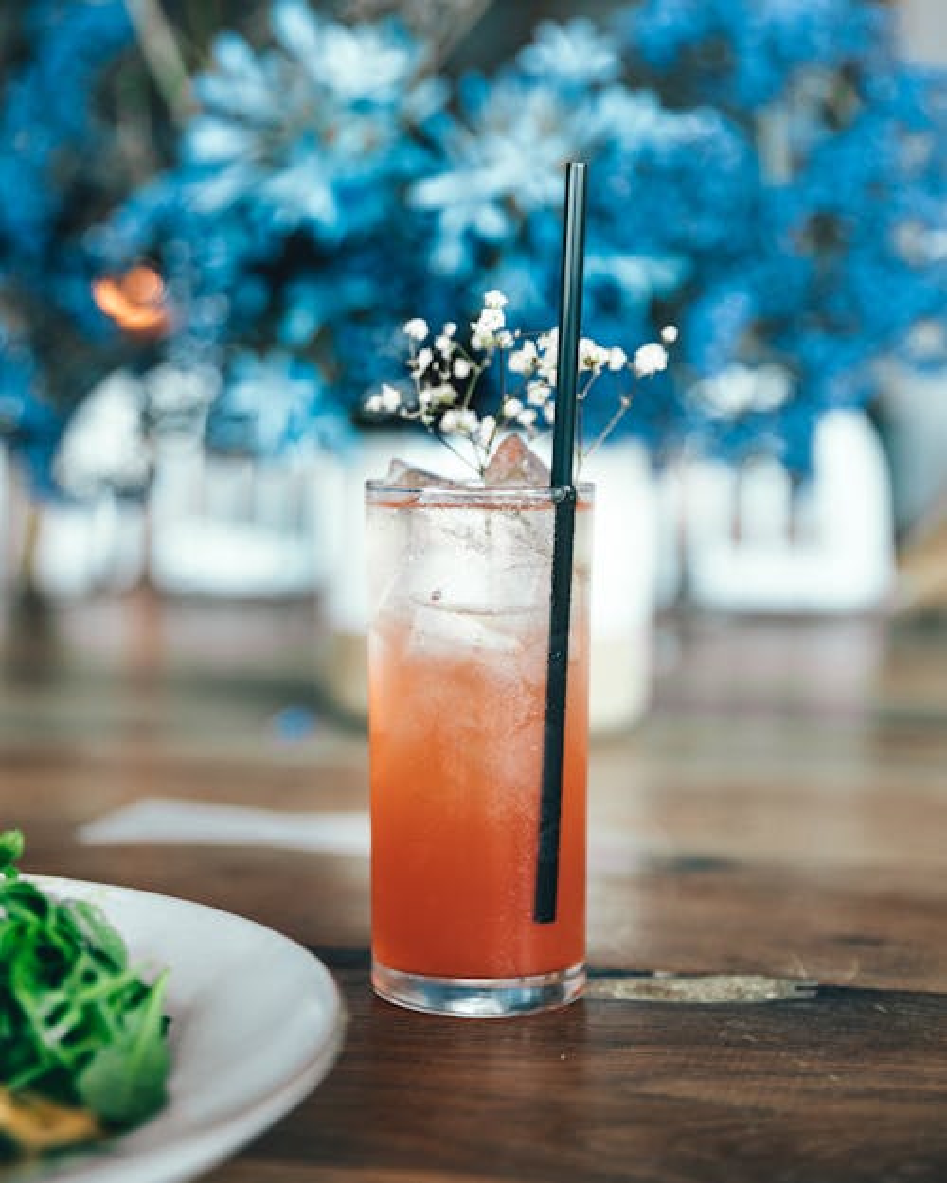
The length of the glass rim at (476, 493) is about 6.2 centimetres.
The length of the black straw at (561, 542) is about 20.7 centimetres.
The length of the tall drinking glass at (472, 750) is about 14.5 centimetres.
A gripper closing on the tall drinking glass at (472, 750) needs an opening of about 5.9 centimetres.
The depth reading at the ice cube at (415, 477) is 68.7 centimetres.
